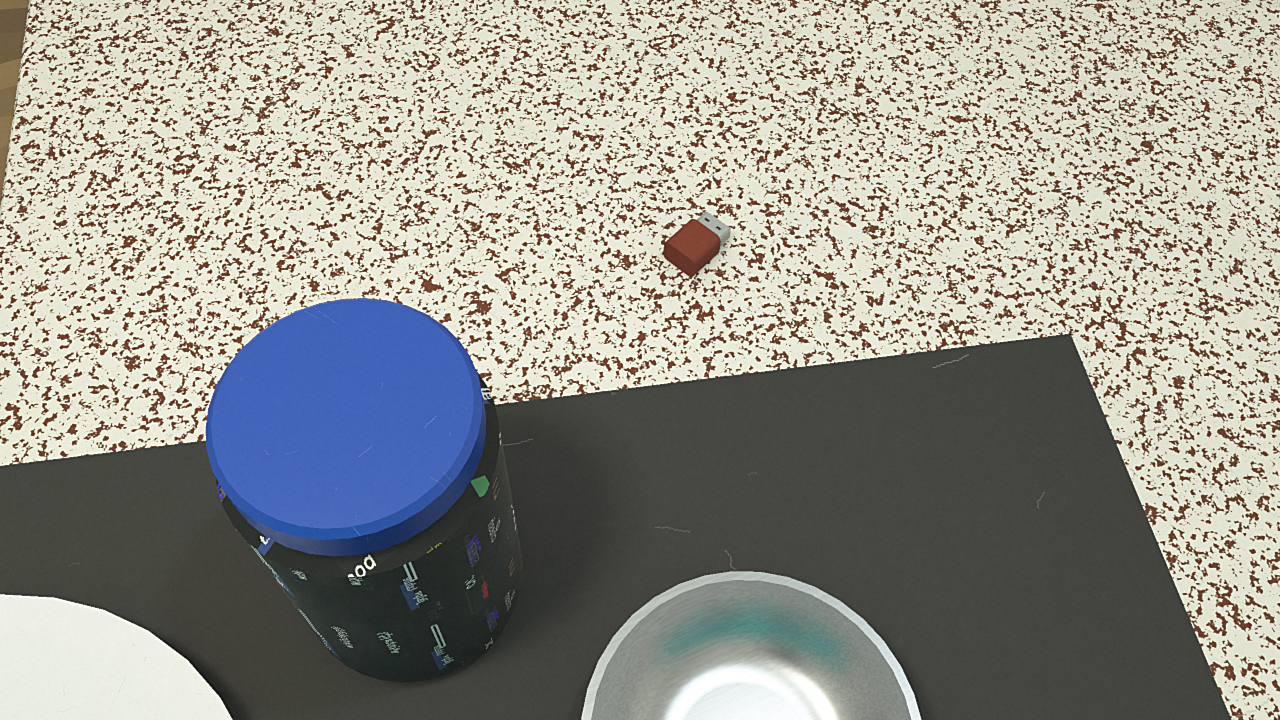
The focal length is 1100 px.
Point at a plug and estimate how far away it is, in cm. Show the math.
Pixel: (696, 243)
Endpoints: (674, 264), (719, 220)
Size in the image = sqrt((719 - 674)**2 + (264 - 220)**2) = 63 px
True size ~ 2.7 cm
Depth = focal length * true size / size in the image = 1100 * 2.7 / 63 = 47.1 cm
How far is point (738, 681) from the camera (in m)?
0.369
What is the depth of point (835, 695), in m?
0.364
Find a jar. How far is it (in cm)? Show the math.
Pixel: (371, 484)
Endpoints: (237, 529), (503, 455)
Size in the image = sqrt((503 - 237)**2 + (529 - 455)**2) = 276 px
True size ~ 6.9 cm
Depth = focal length * true size / size in the image = 1100 * 6.9 / 276 = 27.5 cm
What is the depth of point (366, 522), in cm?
26.3
